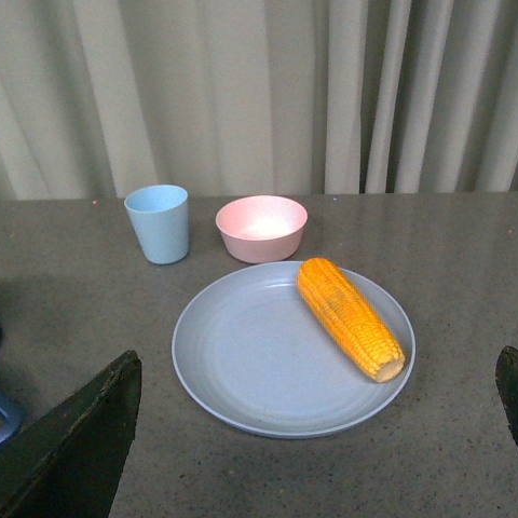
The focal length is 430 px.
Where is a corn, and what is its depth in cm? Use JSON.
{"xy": [349, 316], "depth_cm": 39.7}
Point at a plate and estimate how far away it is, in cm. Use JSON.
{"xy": [250, 362], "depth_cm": 40.6}
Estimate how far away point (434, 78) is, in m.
0.603
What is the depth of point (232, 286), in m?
0.477
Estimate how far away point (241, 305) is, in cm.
46.9
